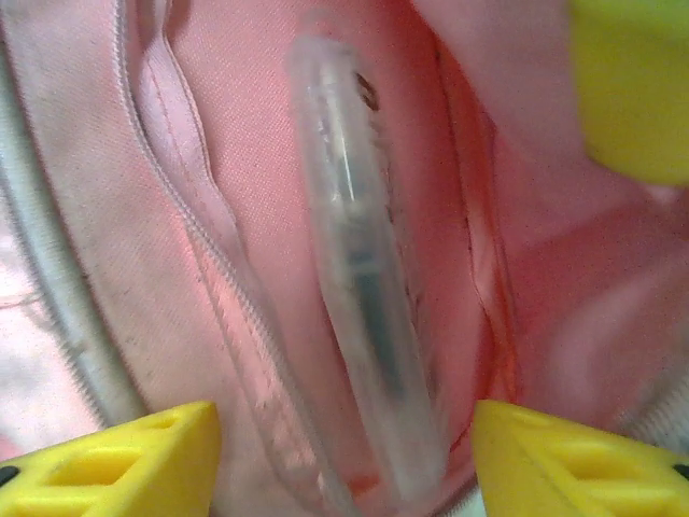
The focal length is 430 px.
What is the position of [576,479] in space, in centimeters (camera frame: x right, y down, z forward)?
(3.4, 3.1, 6.1)

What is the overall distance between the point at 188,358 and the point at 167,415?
0.76 inches

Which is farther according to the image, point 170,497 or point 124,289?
point 124,289

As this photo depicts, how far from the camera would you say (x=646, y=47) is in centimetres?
5.0

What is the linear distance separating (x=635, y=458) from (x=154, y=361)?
0.316 feet

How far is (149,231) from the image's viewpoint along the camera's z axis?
0.318ft

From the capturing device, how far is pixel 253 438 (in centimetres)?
10.6

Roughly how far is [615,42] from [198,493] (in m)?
0.099

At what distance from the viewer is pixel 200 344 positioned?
100 mm

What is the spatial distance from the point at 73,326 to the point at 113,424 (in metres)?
0.024

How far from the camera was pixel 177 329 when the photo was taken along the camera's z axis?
3.89 inches

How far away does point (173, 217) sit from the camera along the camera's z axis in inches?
3.82

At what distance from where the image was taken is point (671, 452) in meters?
0.068

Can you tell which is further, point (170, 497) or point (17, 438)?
point (17, 438)

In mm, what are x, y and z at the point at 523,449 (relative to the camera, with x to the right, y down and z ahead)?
(30, 31, 70)

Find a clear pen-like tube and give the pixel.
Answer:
(361, 280)

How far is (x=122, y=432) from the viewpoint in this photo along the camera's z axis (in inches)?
2.96

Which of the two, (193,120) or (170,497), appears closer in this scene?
(170,497)
